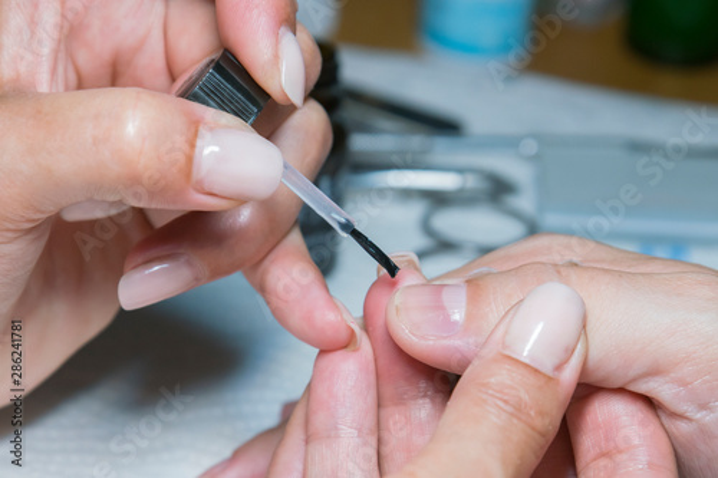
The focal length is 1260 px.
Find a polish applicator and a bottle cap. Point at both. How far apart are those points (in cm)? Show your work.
Polish applicator: at (249, 105), depth ≈ 22.4 cm
Bottle cap: at (226, 88), depth ≈ 22.1 cm
Difference in the image plane ≈ 0.5 cm
Depth difference = 22.4 - 22.1 = 0.3 cm
Straight-line distance = √(difference in the image plane² + depth difference²) = √(0.5² + 0.3²) = 0.6 cm
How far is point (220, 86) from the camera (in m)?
0.220
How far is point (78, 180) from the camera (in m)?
0.203
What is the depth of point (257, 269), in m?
0.256
